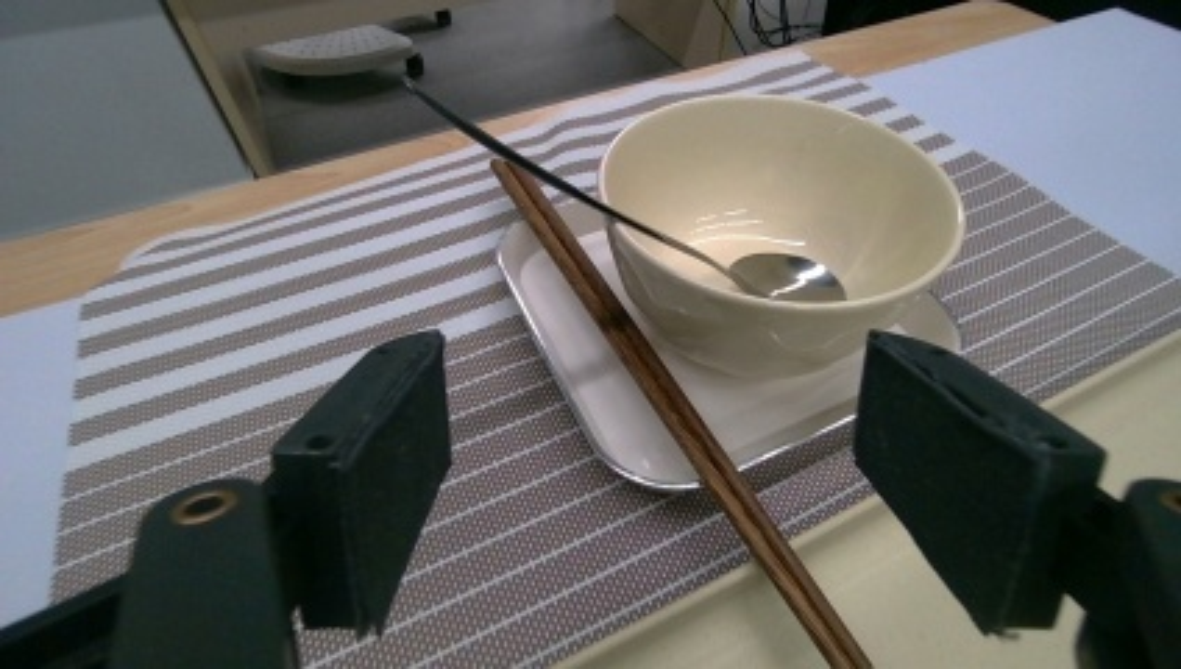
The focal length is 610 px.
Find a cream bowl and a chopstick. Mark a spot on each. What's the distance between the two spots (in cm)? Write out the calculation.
Cream bowl: pixel (753, 174), depth ≈ 25.4 cm
Chopstick: pixel (722, 480), depth ≈ 18.1 cm
Gap in the image plane ≈ 11.5 cm
Depth gap = 25.4 − 18.1 = 7.3 cm
Distance = √(gap in the image plane² + depth gap²) = √(11.5² + 7.3²) = 13.6 cm
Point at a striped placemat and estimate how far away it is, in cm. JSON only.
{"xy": [235, 316], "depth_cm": 26.1}
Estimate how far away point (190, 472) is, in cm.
21.1
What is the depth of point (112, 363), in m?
0.244
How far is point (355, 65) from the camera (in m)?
1.559
